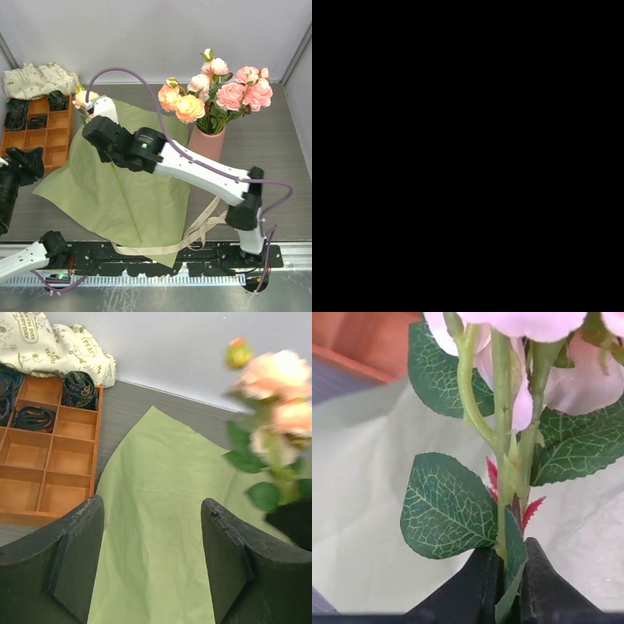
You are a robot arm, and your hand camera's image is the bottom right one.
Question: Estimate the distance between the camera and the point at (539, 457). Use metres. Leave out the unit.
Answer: 0.119

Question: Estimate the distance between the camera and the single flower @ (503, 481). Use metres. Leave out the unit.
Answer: 0.113

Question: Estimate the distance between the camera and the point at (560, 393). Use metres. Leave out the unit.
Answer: 0.108

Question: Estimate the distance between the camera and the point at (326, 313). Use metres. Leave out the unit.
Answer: 0.491

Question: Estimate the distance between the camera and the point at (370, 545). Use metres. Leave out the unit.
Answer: 0.375

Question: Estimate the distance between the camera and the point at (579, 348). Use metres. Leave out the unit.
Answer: 0.099

